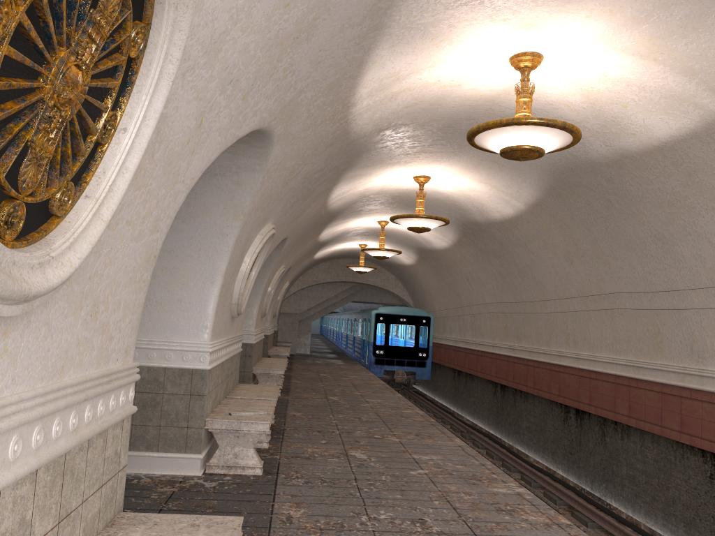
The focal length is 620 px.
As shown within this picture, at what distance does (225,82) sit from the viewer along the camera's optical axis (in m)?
2.99

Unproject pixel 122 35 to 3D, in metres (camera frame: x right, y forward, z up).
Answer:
(-0.69, 1.81, 0.68)

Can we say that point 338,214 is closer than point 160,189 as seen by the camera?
No

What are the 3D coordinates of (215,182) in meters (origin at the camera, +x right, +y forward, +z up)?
(-1.23, 5.35, 0.74)

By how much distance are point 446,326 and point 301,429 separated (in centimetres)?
1203

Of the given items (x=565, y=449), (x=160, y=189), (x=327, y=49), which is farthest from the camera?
(x=565, y=449)

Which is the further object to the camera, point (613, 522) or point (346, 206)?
point (346, 206)

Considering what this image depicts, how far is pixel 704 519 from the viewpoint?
723cm

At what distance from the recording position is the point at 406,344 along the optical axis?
20947 mm

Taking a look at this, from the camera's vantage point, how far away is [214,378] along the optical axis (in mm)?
6295

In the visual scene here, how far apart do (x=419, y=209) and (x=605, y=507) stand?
17.8ft

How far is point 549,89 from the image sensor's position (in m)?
6.30

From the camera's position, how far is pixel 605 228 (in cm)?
855

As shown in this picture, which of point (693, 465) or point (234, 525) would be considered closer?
point (234, 525)

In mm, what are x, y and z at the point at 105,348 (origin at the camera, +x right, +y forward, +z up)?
(-1076, 2646, -345)

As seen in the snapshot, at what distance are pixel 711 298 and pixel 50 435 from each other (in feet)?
23.1

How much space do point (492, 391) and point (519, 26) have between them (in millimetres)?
11540

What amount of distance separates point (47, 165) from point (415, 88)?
192 inches

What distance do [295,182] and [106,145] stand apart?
16.3 ft

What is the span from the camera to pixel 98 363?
257cm

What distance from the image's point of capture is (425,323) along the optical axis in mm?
21039

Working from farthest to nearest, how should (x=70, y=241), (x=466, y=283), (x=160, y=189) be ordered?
(x=466, y=283), (x=160, y=189), (x=70, y=241)

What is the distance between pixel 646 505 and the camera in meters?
8.41
